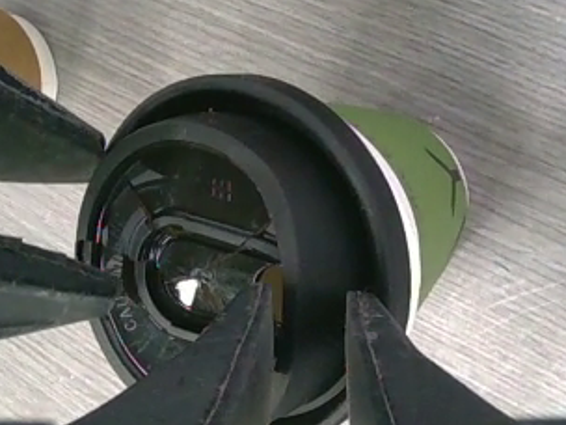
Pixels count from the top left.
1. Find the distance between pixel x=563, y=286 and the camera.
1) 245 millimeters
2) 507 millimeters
1)
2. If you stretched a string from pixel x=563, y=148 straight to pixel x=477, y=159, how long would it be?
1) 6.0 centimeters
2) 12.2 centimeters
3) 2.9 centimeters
3)
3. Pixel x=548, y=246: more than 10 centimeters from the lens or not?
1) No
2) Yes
2)
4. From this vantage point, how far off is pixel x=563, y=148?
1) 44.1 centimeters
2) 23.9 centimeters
2)
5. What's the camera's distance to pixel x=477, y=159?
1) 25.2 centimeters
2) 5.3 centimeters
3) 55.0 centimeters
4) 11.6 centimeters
1)
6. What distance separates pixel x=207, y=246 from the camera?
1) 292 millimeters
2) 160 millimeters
2)
